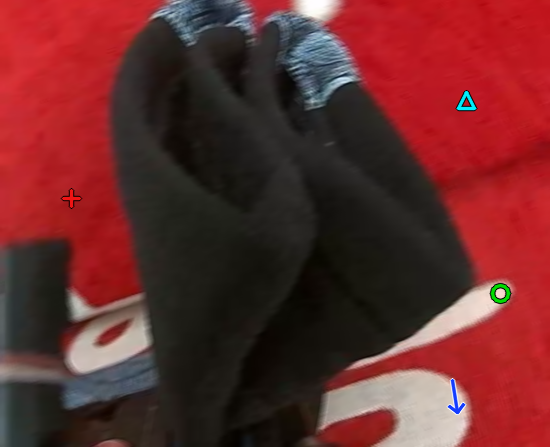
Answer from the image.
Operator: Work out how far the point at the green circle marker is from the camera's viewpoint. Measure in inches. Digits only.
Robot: 9.0
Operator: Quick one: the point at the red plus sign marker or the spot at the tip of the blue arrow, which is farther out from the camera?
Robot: point at the red plus sign marker
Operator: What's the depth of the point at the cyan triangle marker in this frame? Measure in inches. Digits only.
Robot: 10.2
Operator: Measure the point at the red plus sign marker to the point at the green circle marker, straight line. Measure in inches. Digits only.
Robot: 11.7
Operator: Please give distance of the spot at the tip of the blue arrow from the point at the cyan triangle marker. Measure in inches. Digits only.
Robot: 7.0
